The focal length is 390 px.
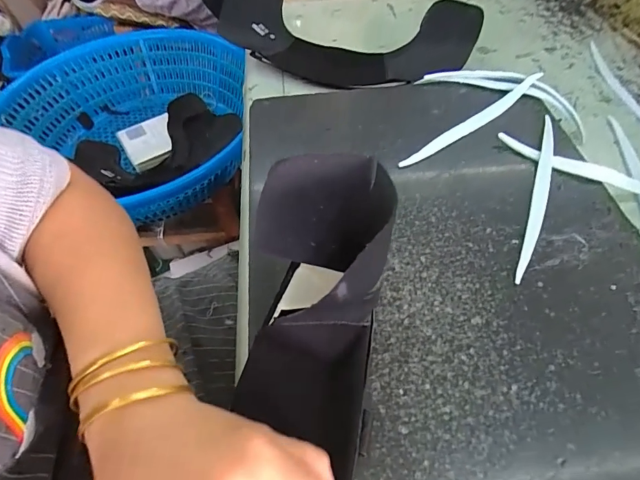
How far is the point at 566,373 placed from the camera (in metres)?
0.239

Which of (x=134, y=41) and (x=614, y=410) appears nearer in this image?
(x=614, y=410)

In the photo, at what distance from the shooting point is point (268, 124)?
0.438 metres

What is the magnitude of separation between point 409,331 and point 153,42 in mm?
983

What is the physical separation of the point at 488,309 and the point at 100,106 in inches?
38.91

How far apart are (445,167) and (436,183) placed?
0.024 m

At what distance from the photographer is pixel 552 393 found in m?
0.232

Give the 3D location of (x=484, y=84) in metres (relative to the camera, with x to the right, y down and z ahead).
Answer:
(0.176, -0.166, 0.417)

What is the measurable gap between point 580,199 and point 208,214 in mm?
767

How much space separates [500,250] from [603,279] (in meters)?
0.070

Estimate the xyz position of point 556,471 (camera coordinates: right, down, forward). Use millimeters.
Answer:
(127, 125, 210)

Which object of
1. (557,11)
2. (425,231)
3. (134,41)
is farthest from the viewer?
(134,41)

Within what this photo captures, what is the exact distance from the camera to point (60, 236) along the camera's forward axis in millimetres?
247

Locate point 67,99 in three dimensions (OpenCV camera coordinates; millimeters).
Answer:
(-577, -321, 888)

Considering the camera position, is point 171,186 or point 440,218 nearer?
point 440,218

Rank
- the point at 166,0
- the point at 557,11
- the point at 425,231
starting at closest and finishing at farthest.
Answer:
1. the point at 425,231
2. the point at 557,11
3. the point at 166,0

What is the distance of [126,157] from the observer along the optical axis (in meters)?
0.811

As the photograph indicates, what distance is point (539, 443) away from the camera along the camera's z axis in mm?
217

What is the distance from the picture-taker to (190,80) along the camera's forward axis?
95.1cm

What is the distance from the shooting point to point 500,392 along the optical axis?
0.767 feet

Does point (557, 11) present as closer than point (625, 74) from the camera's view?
No

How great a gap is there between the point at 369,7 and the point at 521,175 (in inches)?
19.41

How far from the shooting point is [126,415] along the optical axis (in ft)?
0.600
